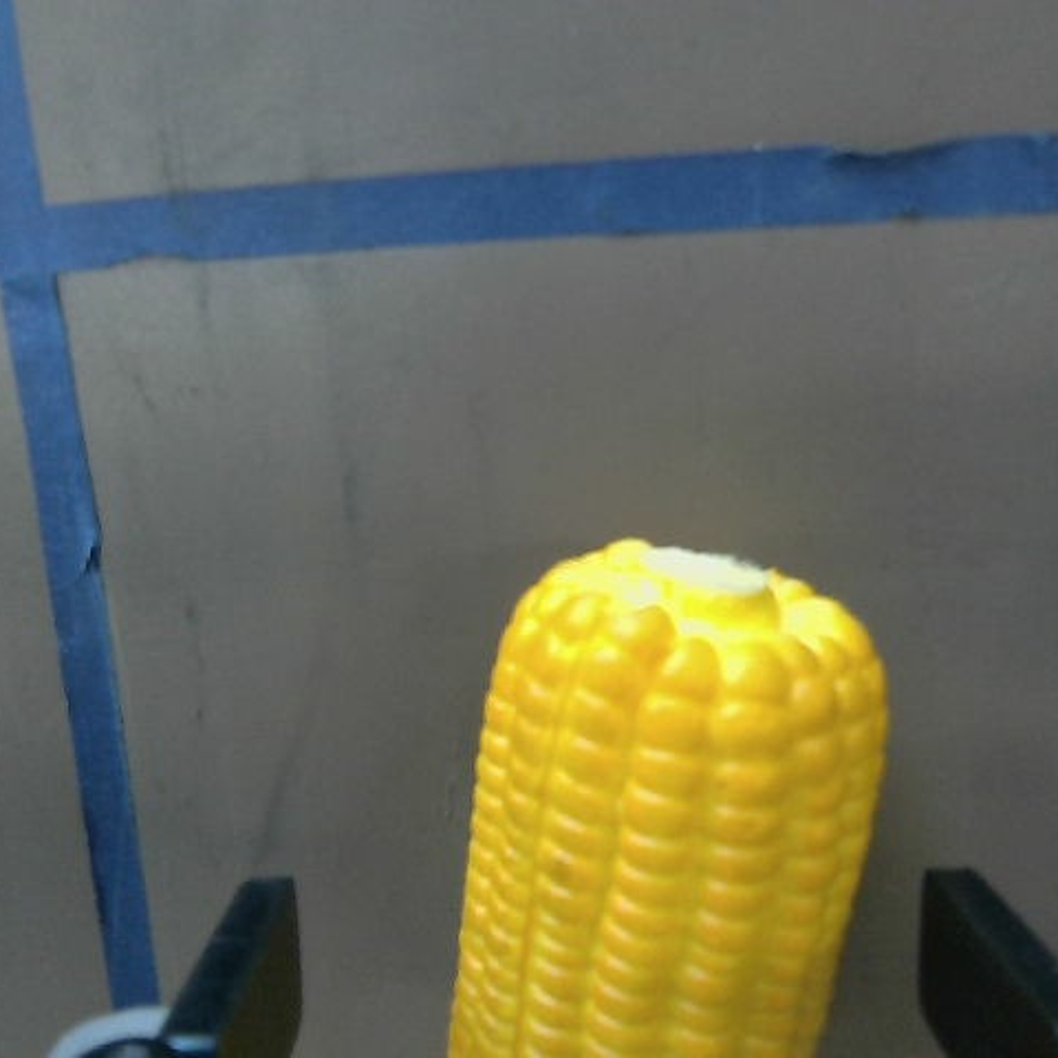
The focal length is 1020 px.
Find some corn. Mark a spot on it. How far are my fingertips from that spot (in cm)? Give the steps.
Where the fingertips would meet: pixel (600, 898), depth ~ 16.0 cm
Corn: pixel (679, 761), depth ~ 10.8 cm
Ahead = object depth - fingertip depth = 10.8 - 16.0 = -5.2 cm
Right of the fingertips ~ 0.4 cm
Down from the fingertips ~ -3.4 cm
Distance = sqrt(ahead**2 + right**2 + down**2) = sqrt((-5.2)**2 + 0.4**2 + (-3.4)**2) = 6.2 cm
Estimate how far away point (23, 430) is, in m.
0.166
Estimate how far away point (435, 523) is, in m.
0.157
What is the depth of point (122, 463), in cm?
16.4
